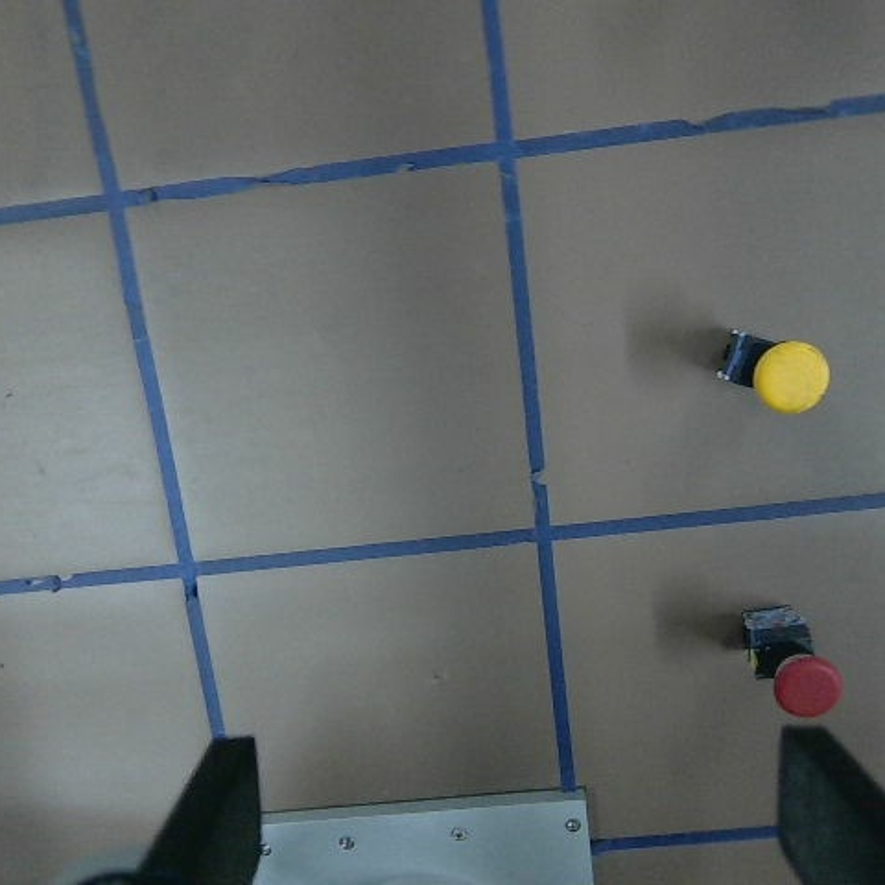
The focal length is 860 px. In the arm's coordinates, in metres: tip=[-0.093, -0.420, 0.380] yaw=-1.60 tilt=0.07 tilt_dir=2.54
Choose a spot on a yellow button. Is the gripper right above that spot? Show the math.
Yellow button: pixel (791, 377)
Going straight down, the gripper lands at: (493, 427)
Offset right in the picture ≈ 0.156 m
Offset up in the picture ≈ 0.037 m
Picture right, in the arm's axes = (cos(yaw), sin(yaw)) = (cos(-1.60), sin(-1.60)) = (-0.029, -1.000)
Picture up, in the arm's axes = (-sin(yaw), cos(yaw)) = (1.000, -0.029)
Move = offset right × picture right + offset up × picture up = 0.156 × (-0.029, -1.000) + 0.037 × (1.000, -0.029) = (0.032, -0.157) m
New position = tip + move = (-0.093, -0.420) + (0.032, -0.157) = (-0.061, -0.577) m
Distance to move = √(0.032² + (-0.157)²) = 0.160 m
Lined up (within 0.02 m)? 0.160 ≥ 0.02, so no
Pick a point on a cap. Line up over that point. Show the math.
Cap: pixel (808, 683)
Going straight down, the gripper lands at: (493, 427)
Offset right in the picture ≈ 0.178 m
Offset up in the picture ≈ -0.143 m
Picture right, in the arm's axes = (cos(yaw), sin(yaw)) = (cos(-1.60), sin(-1.60)) = (-0.029, -1.000)
Picture up, in the arm's axes = (-sin(yaw), cos(yaw)) = (1.000, -0.029)
Move = offset right × picture right + offset up × picture up = 0.178 × (-0.029, -1.000) + (-0.143) × (1.000, -0.029) = (-0.148, -0.174) m
New position = tip + move = (-0.093, -0.420) + (-0.148, -0.174) = (-0.241, -0.594) m
Distance to move = √((-0.148)² + (-0.174)²) = 0.228 m
Already lined up (within 0.02 m)? 0.228 ≥ 0.02, so no
